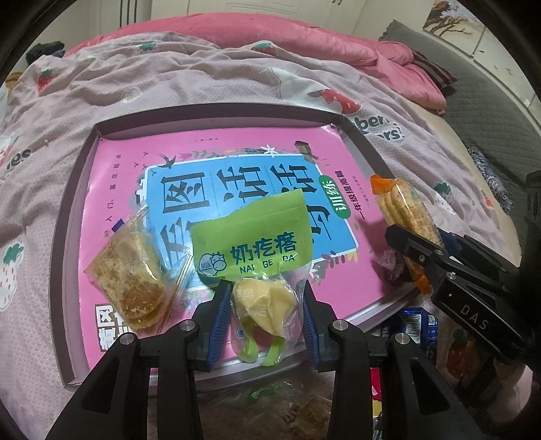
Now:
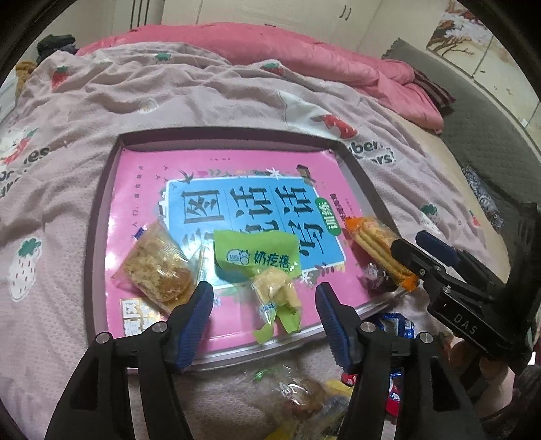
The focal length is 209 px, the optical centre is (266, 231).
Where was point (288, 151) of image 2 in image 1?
[285, 127]
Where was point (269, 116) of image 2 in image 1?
[262, 94]
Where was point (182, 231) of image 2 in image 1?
[160, 222]
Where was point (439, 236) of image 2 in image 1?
[453, 216]
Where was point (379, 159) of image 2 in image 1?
[386, 135]
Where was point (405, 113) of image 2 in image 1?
[407, 93]
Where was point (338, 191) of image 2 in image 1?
[344, 168]
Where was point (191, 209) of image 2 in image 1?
[172, 196]
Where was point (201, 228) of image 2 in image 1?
[183, 217]
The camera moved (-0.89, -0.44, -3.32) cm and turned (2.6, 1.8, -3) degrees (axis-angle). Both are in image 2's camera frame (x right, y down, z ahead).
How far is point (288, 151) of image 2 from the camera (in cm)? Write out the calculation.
Same point in image 1: (285, 127)
Lens distortion: too large to triangulate
Depth by eye ≈ 26.6 cm
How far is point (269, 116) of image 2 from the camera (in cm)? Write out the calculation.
Same point in image 1: (262, 94)
Lens distortion: too large to triangulate
Depth by eye ≈ 30.6 cm
